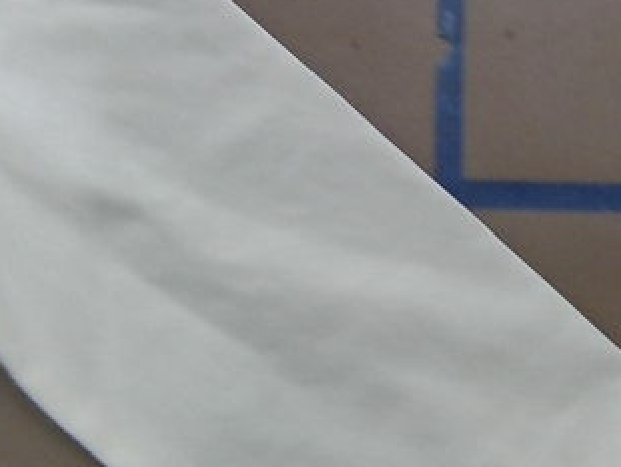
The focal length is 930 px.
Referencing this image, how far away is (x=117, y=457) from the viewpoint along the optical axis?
12.76 inches

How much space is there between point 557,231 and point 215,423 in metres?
0.135

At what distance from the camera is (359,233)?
0.323 metres

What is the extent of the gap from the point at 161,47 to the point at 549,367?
176 mm

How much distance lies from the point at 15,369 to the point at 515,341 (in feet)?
0.565

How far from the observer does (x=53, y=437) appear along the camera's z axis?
13.09 inches

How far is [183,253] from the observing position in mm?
324

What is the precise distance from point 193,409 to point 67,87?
123 millimetres

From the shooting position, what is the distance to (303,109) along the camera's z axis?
327 millimetres

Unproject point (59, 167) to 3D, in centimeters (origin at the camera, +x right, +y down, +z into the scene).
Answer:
(-8.8, -2.3, 32.9)

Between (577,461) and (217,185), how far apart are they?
15.3 centimetres

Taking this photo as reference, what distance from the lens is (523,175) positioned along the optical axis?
1.061ft

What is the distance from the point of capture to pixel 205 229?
32.5 cm

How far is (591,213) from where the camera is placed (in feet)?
1.050

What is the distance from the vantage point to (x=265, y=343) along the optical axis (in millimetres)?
320

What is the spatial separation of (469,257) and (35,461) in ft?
0.545

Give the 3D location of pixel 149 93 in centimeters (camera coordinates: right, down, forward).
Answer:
(-5.8, -5.0, 33.3)

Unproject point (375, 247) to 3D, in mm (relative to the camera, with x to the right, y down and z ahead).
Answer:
(23, 5, 321)
